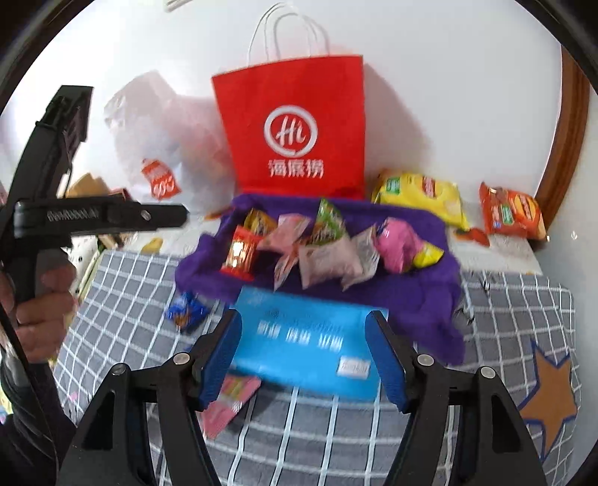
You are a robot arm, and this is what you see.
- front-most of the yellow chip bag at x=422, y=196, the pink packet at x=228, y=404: the pink packet
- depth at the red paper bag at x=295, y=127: 30.9 centimeters
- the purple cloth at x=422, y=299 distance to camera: 25.4 centimeters
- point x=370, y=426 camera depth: 17.3 centimeters
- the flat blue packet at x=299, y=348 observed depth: 18.6 centimeters
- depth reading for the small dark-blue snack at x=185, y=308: 27.5 centimeters
